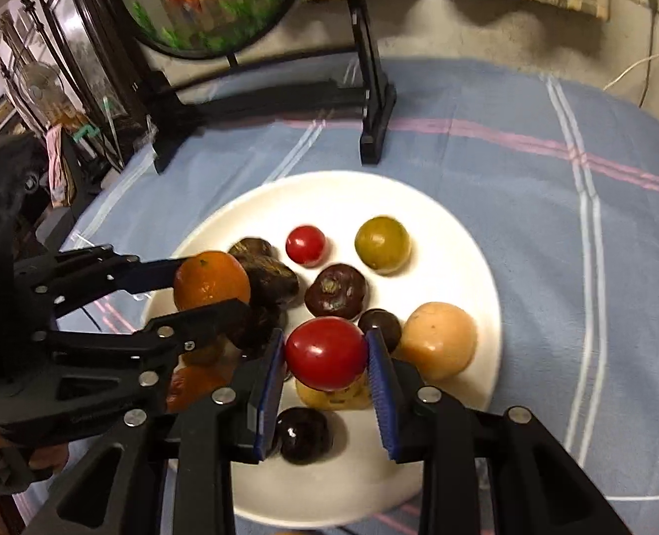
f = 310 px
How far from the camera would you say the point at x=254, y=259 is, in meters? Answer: 0.210 meters
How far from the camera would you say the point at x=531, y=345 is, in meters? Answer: 0.158 meters
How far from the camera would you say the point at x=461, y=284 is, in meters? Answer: 0.179 meters
